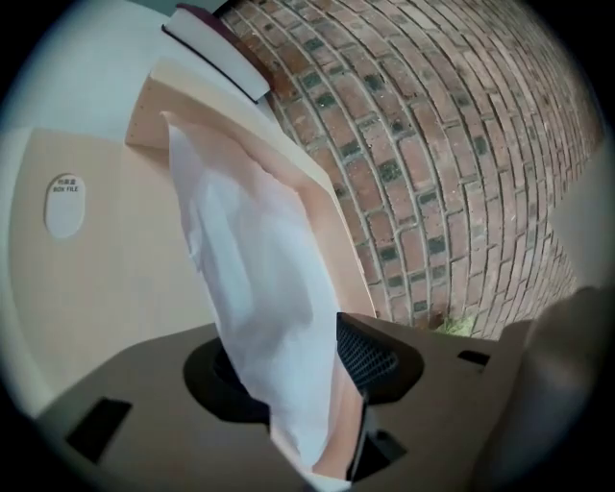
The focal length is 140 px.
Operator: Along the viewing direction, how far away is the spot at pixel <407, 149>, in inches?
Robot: 9.6 inches
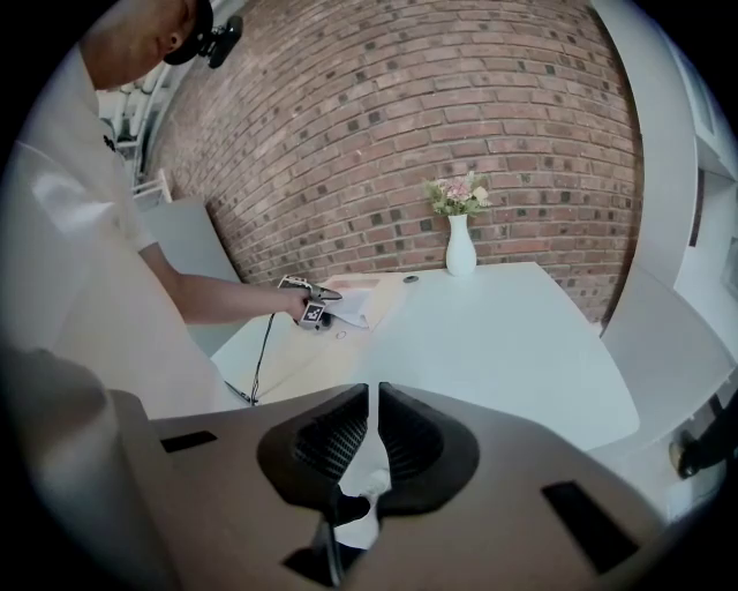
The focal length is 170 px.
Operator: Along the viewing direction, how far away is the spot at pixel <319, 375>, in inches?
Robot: 15.9 inches
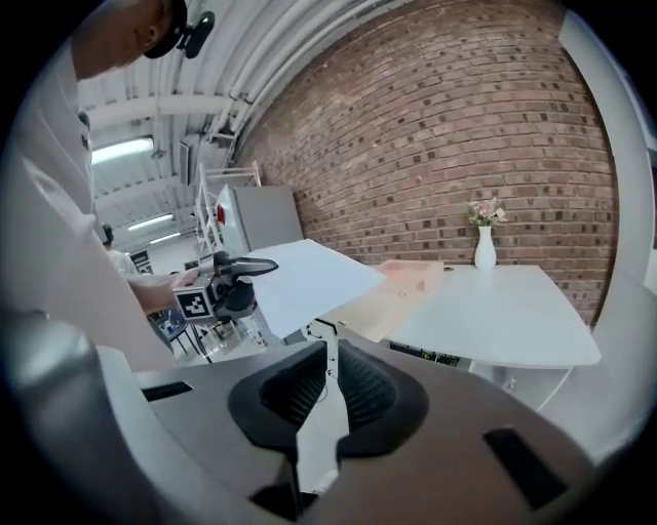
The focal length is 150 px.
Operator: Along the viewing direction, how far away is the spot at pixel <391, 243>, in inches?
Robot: 40.2 inches
